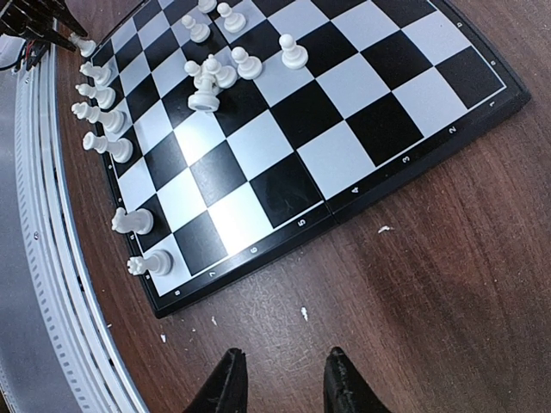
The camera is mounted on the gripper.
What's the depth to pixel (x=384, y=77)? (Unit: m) 0.147
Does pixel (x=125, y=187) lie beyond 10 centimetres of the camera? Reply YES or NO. YES.
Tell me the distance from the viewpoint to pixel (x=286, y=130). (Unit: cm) 16.3
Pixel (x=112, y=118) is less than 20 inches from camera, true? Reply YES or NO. YES.
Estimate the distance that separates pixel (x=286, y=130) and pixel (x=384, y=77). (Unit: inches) 2.5
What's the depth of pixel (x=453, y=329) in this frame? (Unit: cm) 13.9
